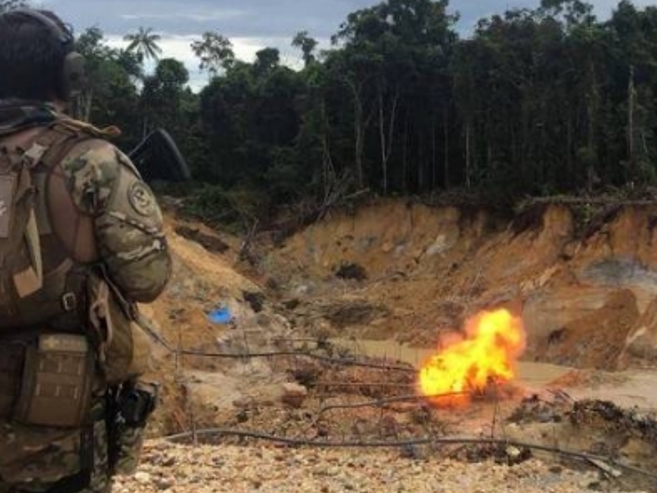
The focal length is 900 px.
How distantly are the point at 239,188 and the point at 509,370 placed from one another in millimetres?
22151

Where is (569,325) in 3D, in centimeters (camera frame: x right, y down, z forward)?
(636, 208, 2344)

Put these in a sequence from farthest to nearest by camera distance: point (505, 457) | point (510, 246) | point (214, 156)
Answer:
point (214, 156) > point (510, 246) > point (505, 457)

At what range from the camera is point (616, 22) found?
98.6 feet

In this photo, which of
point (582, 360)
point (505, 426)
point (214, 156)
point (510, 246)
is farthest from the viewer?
point (214, 156)

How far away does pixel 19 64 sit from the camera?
122 inches

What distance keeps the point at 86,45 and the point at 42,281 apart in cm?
4336

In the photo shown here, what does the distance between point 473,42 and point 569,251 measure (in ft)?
31.3

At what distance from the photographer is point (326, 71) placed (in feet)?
117

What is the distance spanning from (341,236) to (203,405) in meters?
18.2

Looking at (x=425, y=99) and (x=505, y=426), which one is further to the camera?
(x=425, y=99)

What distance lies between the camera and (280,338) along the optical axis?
23763mm

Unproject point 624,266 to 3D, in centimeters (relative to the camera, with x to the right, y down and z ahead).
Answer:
(804, 55, 2394)

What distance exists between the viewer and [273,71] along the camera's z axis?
42.8 m

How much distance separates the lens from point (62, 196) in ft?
9.55

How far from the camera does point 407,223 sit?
108 feet

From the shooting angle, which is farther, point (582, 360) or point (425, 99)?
point (425, 99)

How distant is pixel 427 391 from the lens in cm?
1709

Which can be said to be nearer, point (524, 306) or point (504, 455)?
point (504, 455)

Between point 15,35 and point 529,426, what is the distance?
40.9ft

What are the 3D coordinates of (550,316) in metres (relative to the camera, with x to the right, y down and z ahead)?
(5.98, 1.89, 23.88)

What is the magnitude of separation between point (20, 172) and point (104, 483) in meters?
1.08

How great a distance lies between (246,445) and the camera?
894cm
